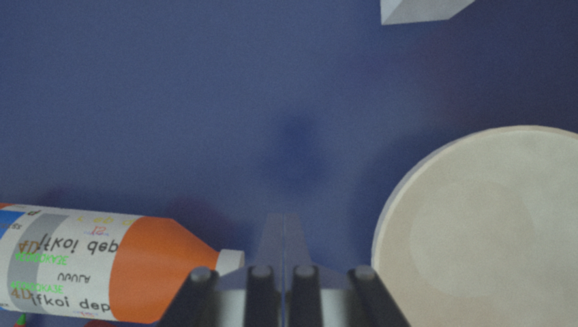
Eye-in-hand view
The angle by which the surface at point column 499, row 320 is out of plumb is 52 degrees.
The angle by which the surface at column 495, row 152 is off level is 44 degrees.
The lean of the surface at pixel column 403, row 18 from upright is 0 degrees.
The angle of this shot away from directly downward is 7 degrees.
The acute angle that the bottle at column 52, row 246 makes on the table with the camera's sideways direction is 5 degrees.
